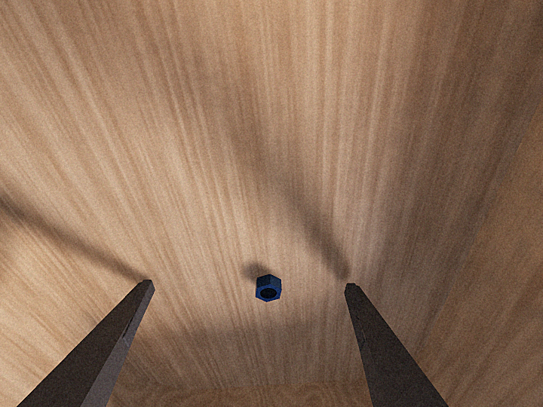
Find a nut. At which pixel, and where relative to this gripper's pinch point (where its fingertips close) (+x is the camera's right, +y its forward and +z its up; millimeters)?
(268, 292), offset (10, 2, -4)

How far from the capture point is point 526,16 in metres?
0.074

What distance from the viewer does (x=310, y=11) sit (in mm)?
72

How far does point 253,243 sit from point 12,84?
0.329 feet

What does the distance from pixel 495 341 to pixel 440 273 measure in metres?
0.034

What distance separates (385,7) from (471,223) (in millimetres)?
99

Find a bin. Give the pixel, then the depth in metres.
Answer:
(275, 185), 0.104 metres

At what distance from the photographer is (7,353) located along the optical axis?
0.104 meters

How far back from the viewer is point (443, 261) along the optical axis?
0.131 m

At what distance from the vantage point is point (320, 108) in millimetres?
87

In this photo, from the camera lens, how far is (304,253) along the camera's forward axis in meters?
0.126

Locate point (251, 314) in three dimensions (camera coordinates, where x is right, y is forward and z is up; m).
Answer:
(-0.012, 0.153, -0.066)

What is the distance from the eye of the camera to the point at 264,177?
102mm

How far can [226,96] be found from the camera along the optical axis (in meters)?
0.084

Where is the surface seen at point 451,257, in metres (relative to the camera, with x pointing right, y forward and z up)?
(0.091, 0.130, -0.027)

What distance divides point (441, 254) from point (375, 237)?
3.8 centimetres
